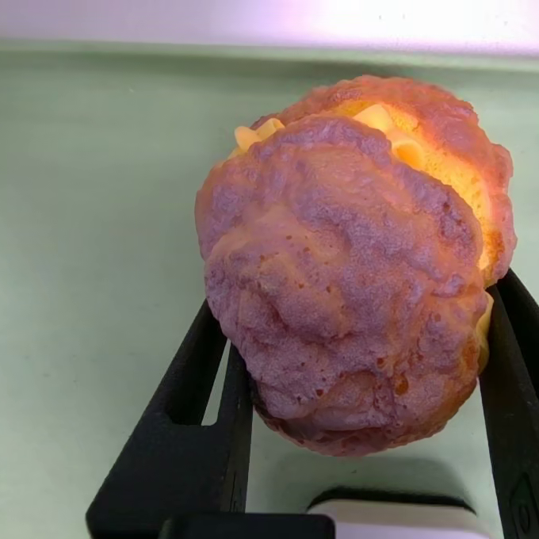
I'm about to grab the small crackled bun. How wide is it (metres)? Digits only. 0.067
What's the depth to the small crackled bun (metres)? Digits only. 0.095
